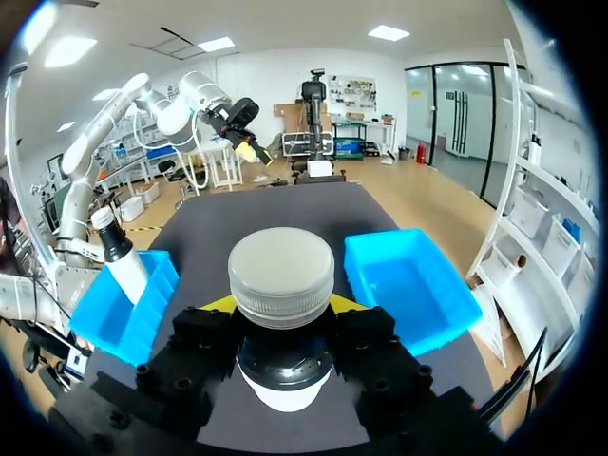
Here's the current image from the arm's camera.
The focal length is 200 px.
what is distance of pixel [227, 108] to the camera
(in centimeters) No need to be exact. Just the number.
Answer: 41
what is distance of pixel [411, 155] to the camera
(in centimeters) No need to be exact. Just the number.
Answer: 404
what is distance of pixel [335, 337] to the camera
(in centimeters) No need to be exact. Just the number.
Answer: 7
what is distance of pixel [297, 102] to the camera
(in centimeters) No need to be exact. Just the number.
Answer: 369
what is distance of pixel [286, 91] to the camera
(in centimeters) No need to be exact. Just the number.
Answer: 366
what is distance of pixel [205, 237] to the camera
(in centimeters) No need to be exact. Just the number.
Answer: 49
